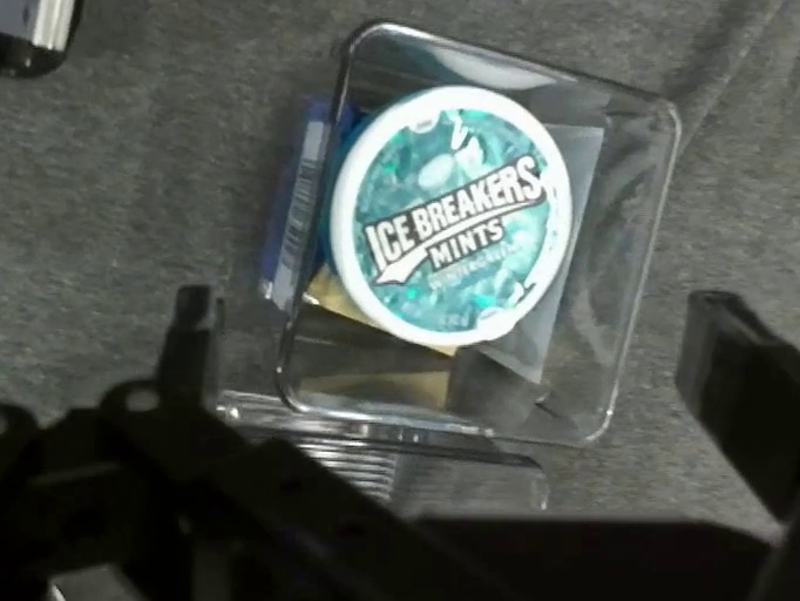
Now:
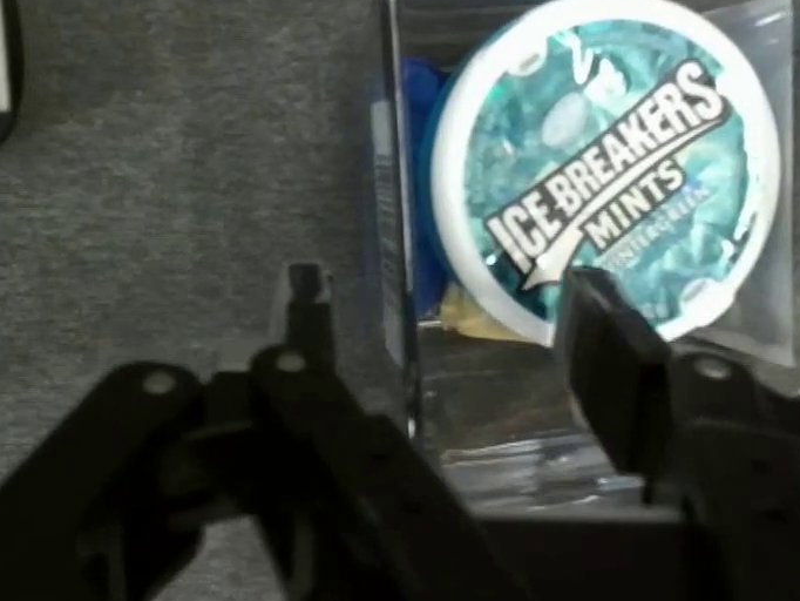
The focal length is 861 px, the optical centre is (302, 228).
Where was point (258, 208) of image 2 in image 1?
[194, 171]
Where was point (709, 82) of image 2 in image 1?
[536, 174]
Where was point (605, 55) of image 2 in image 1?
[475, 135]
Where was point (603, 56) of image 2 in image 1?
[473, 135]
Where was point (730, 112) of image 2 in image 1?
[544, 198]
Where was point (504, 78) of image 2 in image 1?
[405, 130]
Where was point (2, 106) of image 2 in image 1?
[59, 47]
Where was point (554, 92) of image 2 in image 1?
[435, 149]
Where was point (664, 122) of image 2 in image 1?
[501, 192]
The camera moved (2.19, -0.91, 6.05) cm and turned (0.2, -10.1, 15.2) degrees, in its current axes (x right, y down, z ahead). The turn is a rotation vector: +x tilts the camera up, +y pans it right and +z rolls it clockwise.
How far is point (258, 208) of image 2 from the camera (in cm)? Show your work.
In image 1: (194, 171)
Lens distortion: small
Without the rotation = (194, 171) rotated by (-0.2, 10.1, -15.2) degrees = (334, 185)
Shift in x = 334 − 258 = 76 px
Pixels from centre = 334 − 302 = 32 px
Depth = (focal length × move right − pixels from centre × move ahead) ÷ shift = (861 × 2.19 − 32 × 6.05) ÷ 76 = (1885.59 − 193.6) ÷ 76 = 1691.99 ÷ 76 = 22.3 cm
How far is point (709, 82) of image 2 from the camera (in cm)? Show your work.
In image 1: (536, 174)
Lens distortion: small
Without the rotation = (536, 174) rotated by (-0.2, 10.1, -15.2) degrees = (683, 89)
Shift in x = 683 − 709 = -26 px
Pixels from centre = 683 − 302 = 381 px
Depth = (focal length × move right − pixels from centre × move ahead) ÷ shift = (861 × 2.19 − 381 × 6.05) ÷ (-26) = (1885.59 − 2305.05) ÷ (-26) = -419.46 ÷ (-26) = 16.1 cm
